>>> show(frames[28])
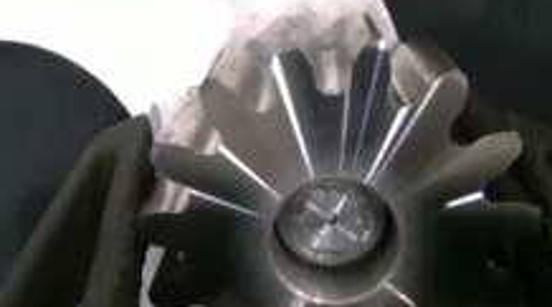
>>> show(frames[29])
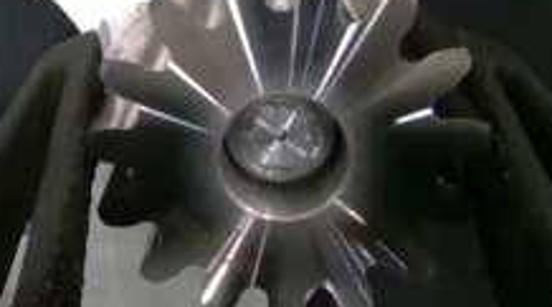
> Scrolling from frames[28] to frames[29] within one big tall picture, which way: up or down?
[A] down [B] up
[A] down
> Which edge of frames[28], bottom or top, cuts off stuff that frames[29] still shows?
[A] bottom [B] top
[A] bottom
